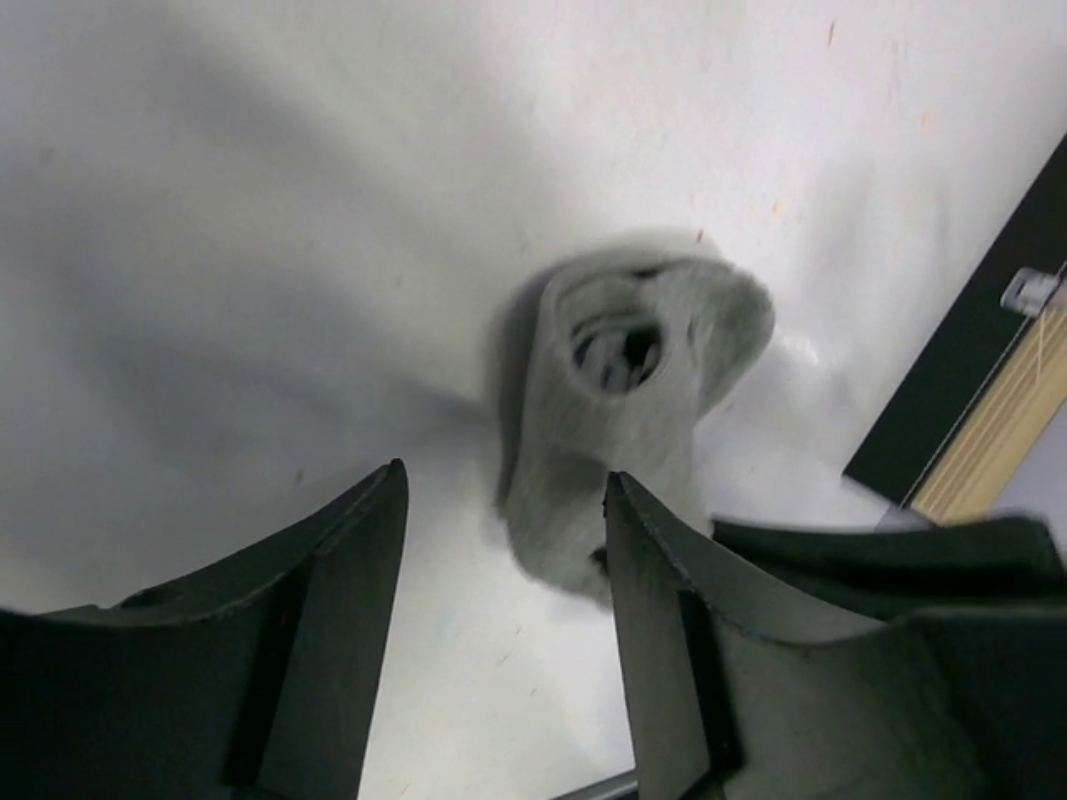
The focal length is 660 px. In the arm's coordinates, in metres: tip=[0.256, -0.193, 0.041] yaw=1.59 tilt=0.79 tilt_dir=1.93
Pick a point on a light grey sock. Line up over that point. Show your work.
Light grey sock: pixel (642, 345)
Spot straight below the gripper: (423, 418)
Offset right in the image ≈ 0.052 m
Offset up in the image ≈ 0.012 m
Image right, in the arm's axes = (cos(yaw), sin(yaw)) = (cos(1.59), sin(1.59)) = (-0.019, 1.000)
Image up, in the arm's axes = (-sin(yaw), cos(yaw)) = (-1.000, -0.019)
Move = offset right × image right + offset up × image up = 0.052 × (-0.019, 1.000) + 0.012 × (-1.000, -0.019) = (-0.013, 0.052) m
Goal = tip + move = (0.256, -0.193) + (-0.013, 0.052) = (0.243, -0.141) m
Length of the move = √((-0.013)² + 0.052²) = 0.054 m
Already lined up (within 0.02 m)? 0.054 ≥ 0.02, so no
